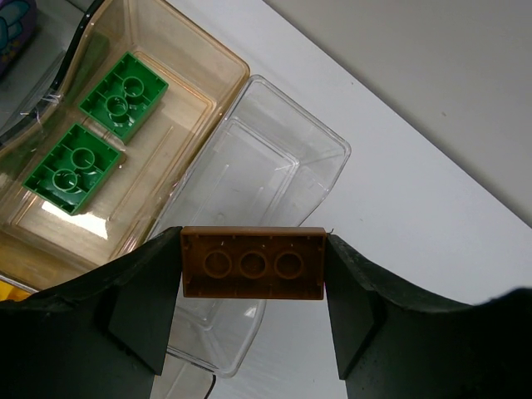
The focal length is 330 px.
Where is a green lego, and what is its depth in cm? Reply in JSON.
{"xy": [126, 96], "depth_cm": 20.4}
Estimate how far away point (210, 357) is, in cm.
24.3
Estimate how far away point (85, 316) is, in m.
0.07
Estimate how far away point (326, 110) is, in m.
0.28
